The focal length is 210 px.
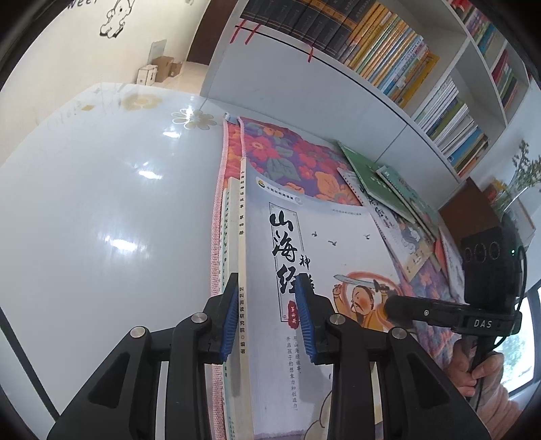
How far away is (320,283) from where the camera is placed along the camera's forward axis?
147mm

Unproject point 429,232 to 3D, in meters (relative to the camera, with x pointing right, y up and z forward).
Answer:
(0.390, -0.015, 0.394)

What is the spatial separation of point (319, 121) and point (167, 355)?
0.503 m

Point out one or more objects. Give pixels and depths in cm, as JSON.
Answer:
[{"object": "pale grey-blue book", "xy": [321, 257], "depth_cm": 16.0}, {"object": "table", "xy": [101, 203], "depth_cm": 14.5}]

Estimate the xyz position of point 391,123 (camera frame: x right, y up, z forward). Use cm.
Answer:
(32.6, 27.2, 43.3)

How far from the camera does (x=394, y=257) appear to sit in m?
0.270

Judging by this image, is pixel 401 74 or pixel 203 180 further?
pixel 401 74

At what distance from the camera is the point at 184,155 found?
0.745 feet

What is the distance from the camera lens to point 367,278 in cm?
17.0

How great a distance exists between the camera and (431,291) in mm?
277

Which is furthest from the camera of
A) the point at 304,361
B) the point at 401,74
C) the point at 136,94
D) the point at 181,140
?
the point at 401,74

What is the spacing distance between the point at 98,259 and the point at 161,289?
58 millimetres

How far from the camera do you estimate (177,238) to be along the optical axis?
6.34 inches

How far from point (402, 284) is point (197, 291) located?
0.263 m

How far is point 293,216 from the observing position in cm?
17.1

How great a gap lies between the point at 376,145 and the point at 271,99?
317mm

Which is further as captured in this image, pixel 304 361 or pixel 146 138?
pixel 146 138

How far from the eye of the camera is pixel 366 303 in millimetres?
155
